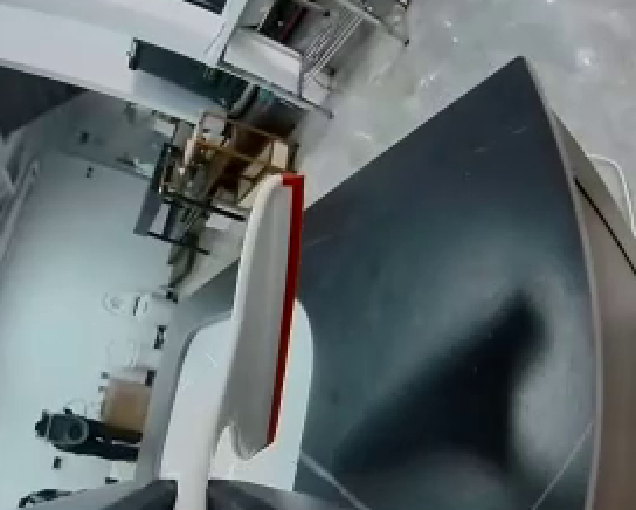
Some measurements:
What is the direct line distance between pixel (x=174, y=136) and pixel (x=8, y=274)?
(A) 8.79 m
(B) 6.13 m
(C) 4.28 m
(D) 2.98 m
D
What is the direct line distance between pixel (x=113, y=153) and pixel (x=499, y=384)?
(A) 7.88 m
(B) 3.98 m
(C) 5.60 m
C
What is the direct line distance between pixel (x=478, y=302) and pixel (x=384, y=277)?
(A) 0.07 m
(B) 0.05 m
A
